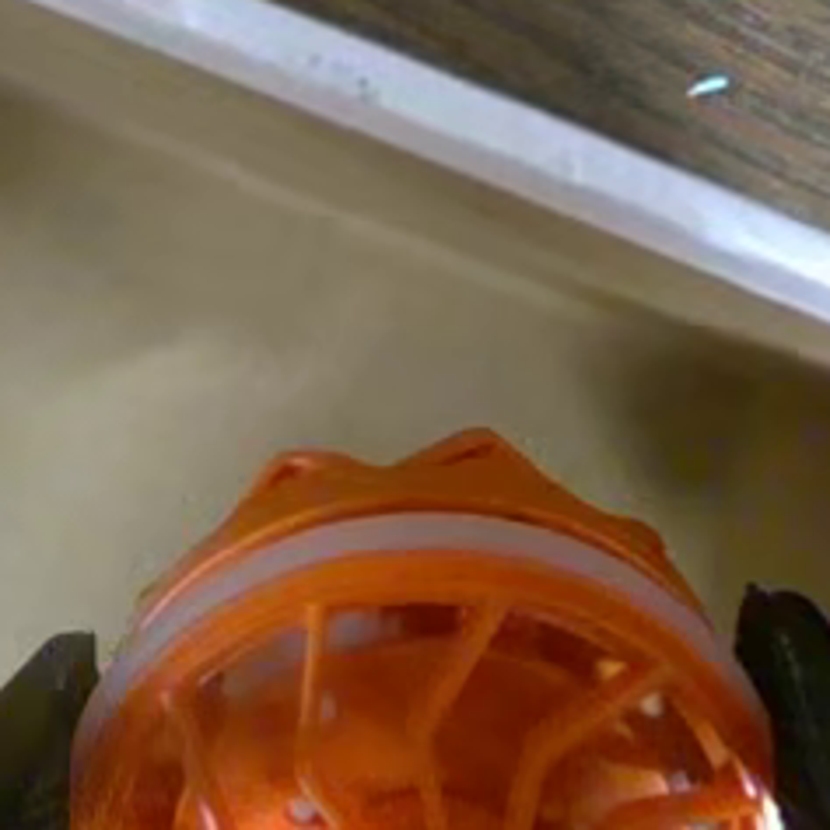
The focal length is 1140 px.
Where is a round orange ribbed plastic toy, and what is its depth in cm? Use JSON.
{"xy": [425, 719], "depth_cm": 7.8}
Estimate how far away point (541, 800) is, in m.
0.08
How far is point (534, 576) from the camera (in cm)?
8.0
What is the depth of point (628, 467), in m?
0.16
